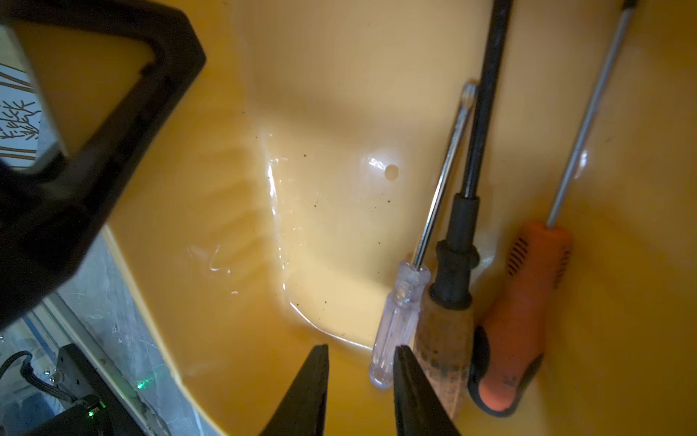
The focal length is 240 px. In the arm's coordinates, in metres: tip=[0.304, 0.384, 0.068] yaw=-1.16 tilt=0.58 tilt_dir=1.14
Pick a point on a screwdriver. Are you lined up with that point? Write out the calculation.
Screwdriver: pixel (403, 305)
Where the gripper would land: (379, 322)
Offset right in the image ~ 0.012 m
Offset up in the image ~ 0.011 m
Image right, in the arm's axes = (cos(yaw), sin(yaw)) = (cos(-1.16), sin(-1.16)) = (0.399, -0.917)
Image up, in the arm's axes = (-sin(yaw), cos(yaw)) = (0.917, 0.399)
Move = offset right * image right + offset up * image up = 0.012 * (0.399, -0.917) + 0.011 * (0.917, 0.399) = (0.015, -0.007) m
Target = tip + move = (0.304, 0.384) + (0.015, -0.007) = (0.319, 0.377) m
Length of the move = sqrt(0.015**2 + (-0.007)**2) = 0.017 m
Lined up (within 0.02 m)? 0.017 < 0.02, so yes
